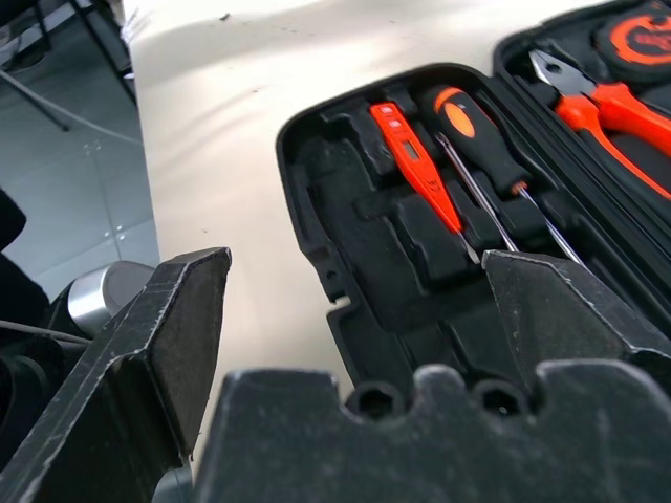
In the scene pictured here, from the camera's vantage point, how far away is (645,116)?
0.222 m

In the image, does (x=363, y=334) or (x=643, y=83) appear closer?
(x=363, y=334)

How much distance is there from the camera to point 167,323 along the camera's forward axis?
2.53 inches

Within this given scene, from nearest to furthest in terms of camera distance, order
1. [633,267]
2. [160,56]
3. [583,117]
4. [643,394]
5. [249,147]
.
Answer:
[643,394]
[633,267]
[583,117]
[249,147]
[160,56]

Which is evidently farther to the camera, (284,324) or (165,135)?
(165,135)

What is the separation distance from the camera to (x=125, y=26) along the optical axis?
409 millimetres

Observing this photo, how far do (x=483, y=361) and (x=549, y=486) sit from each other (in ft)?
0.477

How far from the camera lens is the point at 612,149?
0.709 ft

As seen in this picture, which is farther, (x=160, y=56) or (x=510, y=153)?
(x=160, y=56)

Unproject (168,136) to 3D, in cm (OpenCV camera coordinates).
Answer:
(-12.1, -8.7, 31.3)

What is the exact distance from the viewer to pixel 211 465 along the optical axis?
0.043 metres

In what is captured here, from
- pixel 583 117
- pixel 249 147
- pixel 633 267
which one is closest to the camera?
pixel 633 267

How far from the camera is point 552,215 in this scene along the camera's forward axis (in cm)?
20.7

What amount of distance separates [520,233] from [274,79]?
22.5 centimetres

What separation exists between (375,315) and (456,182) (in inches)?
3.55

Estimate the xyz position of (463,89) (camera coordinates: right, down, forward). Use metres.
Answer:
(0.087, -0.104, 0.265)

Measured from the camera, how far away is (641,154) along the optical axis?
0.219m

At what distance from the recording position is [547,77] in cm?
25.3

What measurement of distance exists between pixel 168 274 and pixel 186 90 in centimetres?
31.0

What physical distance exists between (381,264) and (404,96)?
0.119 meters

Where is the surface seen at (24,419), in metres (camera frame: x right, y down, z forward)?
(-0.187, 0.104, 0.254)

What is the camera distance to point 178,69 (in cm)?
35.6

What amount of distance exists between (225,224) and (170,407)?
0.204 metres
